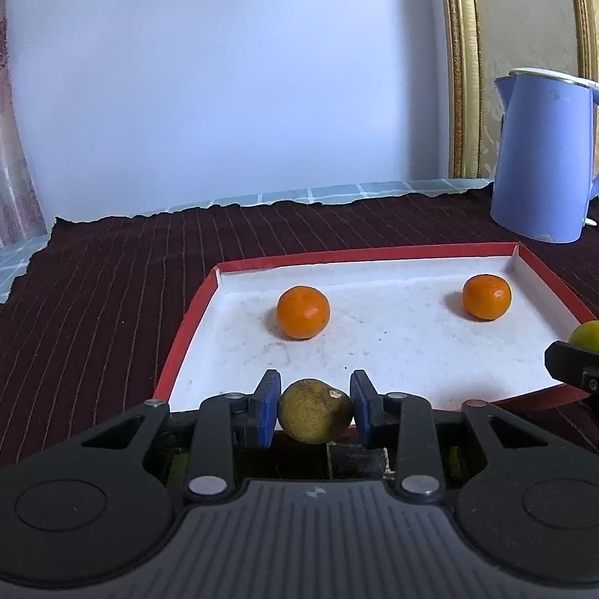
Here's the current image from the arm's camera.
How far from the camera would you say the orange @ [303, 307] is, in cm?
28.0 centimeters.
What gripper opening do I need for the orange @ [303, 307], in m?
0.042 meters.
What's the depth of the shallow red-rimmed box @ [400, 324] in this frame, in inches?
11.8 inches.
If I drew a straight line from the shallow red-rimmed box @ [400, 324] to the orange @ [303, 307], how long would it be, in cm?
8.4 centimeters.
